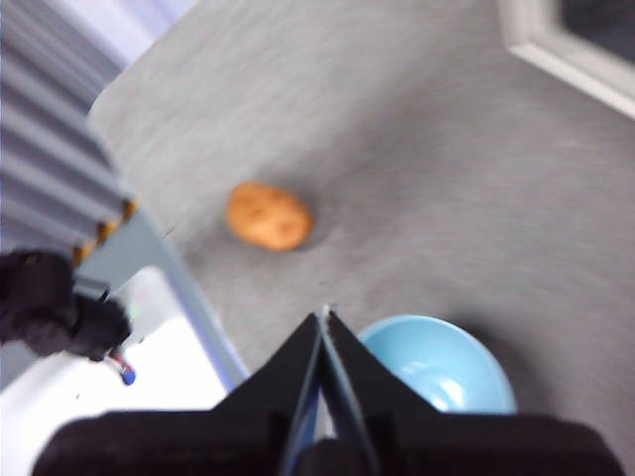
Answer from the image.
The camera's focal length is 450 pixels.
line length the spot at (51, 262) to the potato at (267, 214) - 195mm.
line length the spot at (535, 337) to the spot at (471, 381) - 62mm.
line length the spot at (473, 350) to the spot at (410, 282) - 96mm.
